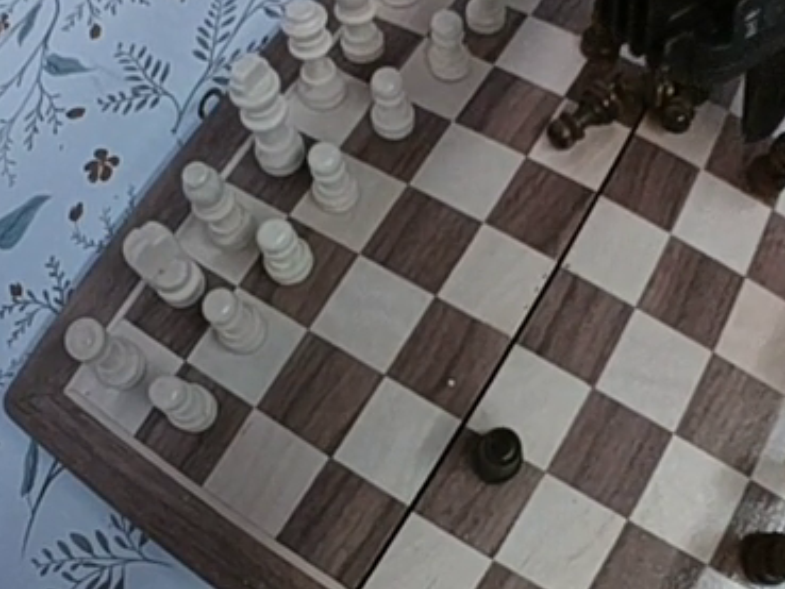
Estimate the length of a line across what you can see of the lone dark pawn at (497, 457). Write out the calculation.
Actual span ~ 1.6 cm
Edge pixels: (492, 430), (503, 482)
Span in pixels = sqrt((503 - 492)**2 + (482 - 430)**2) = 53 px
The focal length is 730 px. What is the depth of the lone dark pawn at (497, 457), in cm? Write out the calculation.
Depth = focal length * actual span / span in pixels = 730 * 1.6 / 53 = 22.0 cm
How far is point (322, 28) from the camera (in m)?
0.227
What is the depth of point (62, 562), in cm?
24.3
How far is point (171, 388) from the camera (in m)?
0.203
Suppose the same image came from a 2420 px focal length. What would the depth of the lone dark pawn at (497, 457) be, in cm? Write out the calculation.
Depth = focal length * actual span / span in pixels = 2420 * 1.6 / 53 = 73.1 cm
